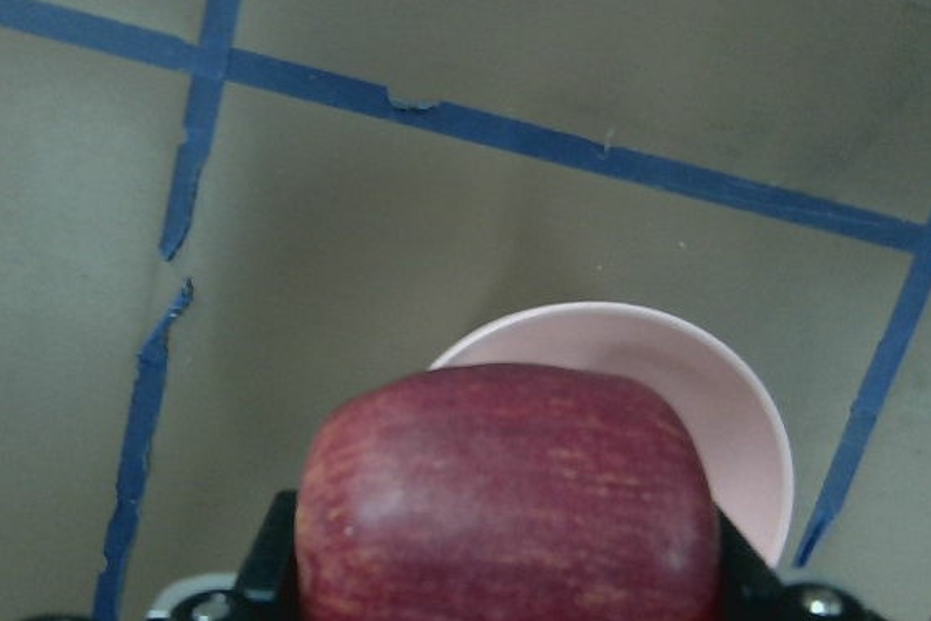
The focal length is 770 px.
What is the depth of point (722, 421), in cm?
22.8
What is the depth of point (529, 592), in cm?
10.9
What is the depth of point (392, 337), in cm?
25.8
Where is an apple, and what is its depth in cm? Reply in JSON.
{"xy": [509, 544], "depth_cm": 11.1}
